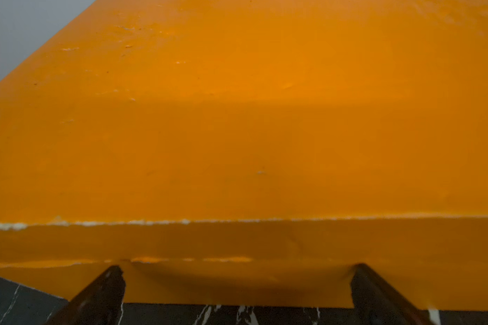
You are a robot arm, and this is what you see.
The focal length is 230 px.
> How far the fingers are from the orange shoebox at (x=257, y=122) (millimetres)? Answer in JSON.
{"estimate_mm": 59}
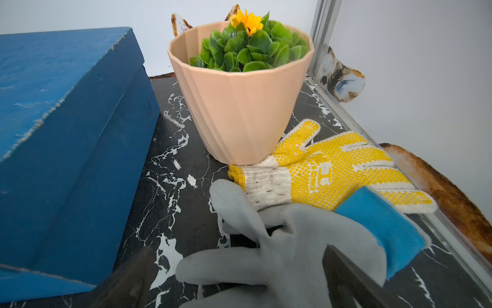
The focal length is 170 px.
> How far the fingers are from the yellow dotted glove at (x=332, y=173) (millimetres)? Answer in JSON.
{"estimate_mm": 152}
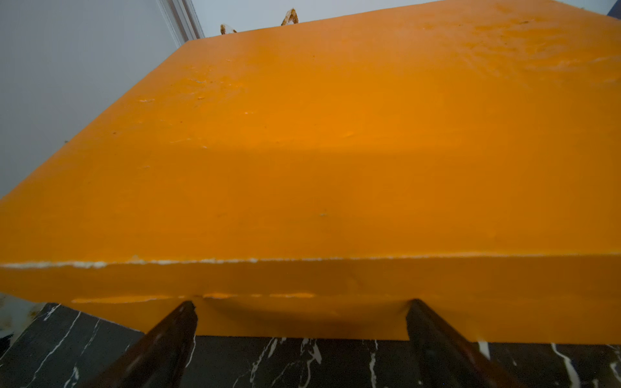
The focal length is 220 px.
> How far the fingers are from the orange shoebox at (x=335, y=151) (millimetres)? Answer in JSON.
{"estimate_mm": 67}
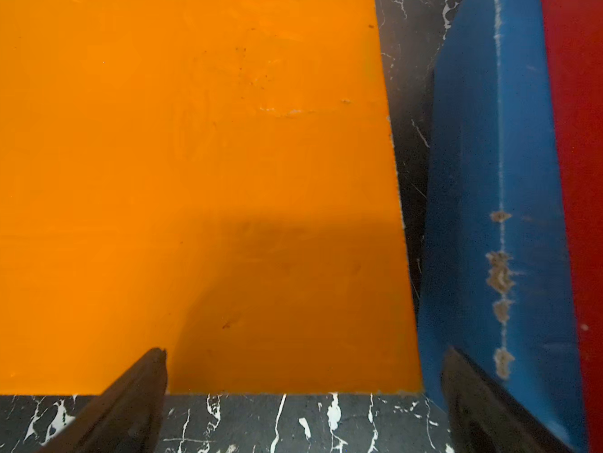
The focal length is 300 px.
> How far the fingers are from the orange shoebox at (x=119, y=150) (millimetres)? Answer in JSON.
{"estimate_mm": 110}
